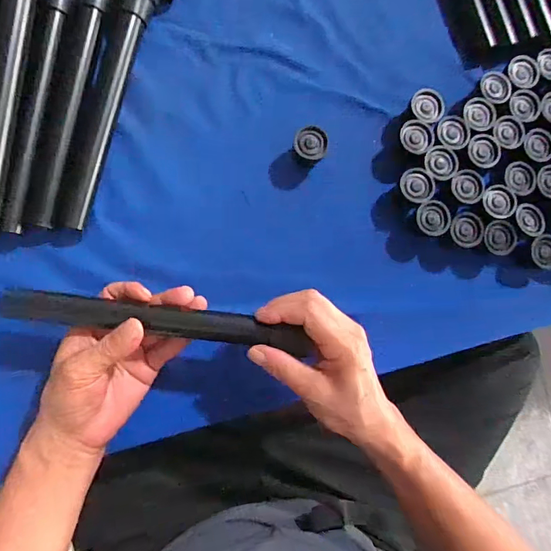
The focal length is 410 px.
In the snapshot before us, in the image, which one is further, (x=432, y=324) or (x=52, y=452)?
(x=432, y=324)

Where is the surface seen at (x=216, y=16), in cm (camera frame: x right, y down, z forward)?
(-6.1, -27.1, 42.9)

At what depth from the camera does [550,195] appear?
0.408 meters

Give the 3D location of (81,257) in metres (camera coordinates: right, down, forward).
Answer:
(-0.179, -0.017, 0.390)

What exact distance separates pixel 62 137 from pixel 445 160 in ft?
1.210

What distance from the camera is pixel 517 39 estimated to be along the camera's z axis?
0.424 m

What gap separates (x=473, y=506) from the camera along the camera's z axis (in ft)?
1.165

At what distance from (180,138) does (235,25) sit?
0.136 metres

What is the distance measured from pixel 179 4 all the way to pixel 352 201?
0.268 metres

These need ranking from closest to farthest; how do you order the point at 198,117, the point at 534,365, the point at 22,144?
1. the point at 22,144
2. the point at 198,117
3. the point at 534,365

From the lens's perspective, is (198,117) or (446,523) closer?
(446,523)

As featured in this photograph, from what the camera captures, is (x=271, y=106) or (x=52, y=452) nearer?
(x=52, y=452)

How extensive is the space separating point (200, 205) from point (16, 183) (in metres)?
0.162

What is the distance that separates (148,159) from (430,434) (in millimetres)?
502

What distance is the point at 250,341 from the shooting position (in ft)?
1.102

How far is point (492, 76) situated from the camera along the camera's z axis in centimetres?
42.0

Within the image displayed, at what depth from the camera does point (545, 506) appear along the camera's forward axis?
1.135 m

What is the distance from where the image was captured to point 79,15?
39.3 cm

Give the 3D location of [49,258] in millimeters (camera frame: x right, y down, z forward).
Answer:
(-206, -16, 386)

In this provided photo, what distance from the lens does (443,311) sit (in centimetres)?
42.2

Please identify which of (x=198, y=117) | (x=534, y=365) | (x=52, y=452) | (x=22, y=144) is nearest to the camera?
(x=52, y=452)

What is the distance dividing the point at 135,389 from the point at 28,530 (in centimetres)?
12.1

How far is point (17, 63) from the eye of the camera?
1.207 ft
